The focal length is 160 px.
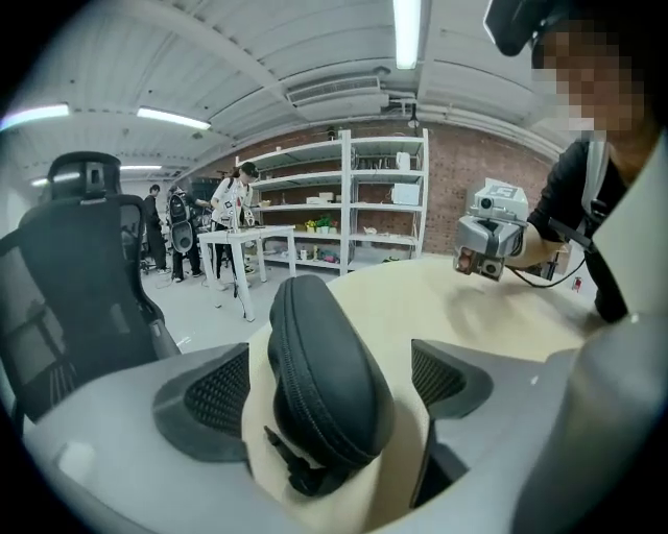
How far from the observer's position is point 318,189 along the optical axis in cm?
262.9

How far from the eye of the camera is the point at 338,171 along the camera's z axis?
1.896 m

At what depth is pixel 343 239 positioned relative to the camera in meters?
2.173

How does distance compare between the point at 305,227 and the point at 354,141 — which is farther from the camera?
the point at 305,227

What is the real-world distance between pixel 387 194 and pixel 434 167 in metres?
0.916

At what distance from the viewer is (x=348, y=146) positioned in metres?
1.736

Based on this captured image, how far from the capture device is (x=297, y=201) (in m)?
2.821

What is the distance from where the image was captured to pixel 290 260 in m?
1.892

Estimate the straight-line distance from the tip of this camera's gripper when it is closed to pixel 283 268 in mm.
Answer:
2590

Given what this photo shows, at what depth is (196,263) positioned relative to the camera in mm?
2178

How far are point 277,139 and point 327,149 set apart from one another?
1.505m

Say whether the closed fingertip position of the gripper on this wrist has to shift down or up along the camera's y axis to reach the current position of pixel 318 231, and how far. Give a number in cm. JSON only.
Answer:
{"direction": "up", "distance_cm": 63.2}

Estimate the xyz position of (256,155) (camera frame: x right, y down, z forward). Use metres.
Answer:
(-1.685, -2.435, 2.819)

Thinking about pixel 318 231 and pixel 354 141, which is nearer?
pixel 354 141

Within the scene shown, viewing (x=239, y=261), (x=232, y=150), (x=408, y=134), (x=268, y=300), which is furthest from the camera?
(x=232, y=150)

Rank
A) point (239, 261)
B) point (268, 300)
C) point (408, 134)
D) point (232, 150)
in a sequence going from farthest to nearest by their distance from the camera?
point (232, 150) > point (408, 134) > point (268, 300) > point (239, 261)

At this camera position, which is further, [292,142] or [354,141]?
[292,142]

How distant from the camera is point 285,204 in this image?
8.714 ft

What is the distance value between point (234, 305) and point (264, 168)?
2734 millimetres

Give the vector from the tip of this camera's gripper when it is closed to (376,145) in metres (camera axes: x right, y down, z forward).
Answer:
(0.564, -1.696, 1.667)

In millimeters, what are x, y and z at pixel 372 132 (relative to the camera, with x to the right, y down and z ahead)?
(630, -2213, 2094)

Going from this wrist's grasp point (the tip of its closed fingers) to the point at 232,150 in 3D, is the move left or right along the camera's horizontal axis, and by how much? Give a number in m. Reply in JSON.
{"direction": "left", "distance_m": 2.457}

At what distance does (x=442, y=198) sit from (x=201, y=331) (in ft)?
11.504

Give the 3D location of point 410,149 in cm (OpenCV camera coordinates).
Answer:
(106.9, -164.0, 176.7)

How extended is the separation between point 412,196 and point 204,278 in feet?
10.644

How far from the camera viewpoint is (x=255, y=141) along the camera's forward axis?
106.11 inches

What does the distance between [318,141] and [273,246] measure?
2230mm
